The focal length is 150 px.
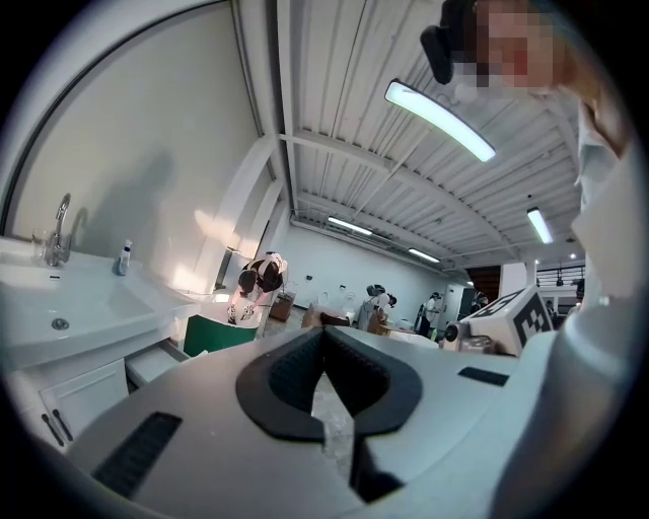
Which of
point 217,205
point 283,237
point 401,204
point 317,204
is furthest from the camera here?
point 283,237

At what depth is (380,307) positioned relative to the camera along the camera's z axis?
3328 millimetres

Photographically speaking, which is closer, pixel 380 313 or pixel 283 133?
pixel 283 133

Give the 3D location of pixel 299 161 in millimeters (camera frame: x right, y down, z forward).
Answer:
(-388, -1589, 2348)

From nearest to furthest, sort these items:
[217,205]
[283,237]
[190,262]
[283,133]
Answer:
[190,262]
[217,205]
[283,133]
[283,237]

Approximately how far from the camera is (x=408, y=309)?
390.4 cm

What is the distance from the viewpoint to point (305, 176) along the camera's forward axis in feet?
8.982

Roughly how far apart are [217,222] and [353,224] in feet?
9.323

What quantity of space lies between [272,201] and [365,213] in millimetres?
2051

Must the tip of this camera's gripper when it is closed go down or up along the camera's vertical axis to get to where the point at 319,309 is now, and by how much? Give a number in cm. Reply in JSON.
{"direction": "down", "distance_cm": 72.7}

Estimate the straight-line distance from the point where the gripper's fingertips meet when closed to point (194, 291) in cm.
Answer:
172.5

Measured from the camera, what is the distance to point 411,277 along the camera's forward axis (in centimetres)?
396.6

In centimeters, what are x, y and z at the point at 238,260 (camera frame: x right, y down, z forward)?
(-130.9, 7.4, 222.4)

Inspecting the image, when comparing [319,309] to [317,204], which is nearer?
[319,309]

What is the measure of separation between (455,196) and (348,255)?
109.07 inches

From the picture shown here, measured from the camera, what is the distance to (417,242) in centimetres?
346.2

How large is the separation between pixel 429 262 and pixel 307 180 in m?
3.923

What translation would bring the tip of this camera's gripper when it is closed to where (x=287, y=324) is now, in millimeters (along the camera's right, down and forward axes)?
(-667, 1257, 2586)

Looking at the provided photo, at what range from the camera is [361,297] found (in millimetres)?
3950

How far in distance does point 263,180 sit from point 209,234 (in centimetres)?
130.1

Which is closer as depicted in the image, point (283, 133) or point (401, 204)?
point (283, 133)

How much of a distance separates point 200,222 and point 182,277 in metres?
0.524

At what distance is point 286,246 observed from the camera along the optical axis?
4004 mm

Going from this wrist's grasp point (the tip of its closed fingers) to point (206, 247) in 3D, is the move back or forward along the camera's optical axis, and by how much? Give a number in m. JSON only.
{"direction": "forward", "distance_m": 1.202}

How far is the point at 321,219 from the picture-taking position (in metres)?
3.916

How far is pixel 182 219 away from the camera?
93.2cm

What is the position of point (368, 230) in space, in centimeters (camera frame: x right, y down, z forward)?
(109.6, -59.1, 354.4)
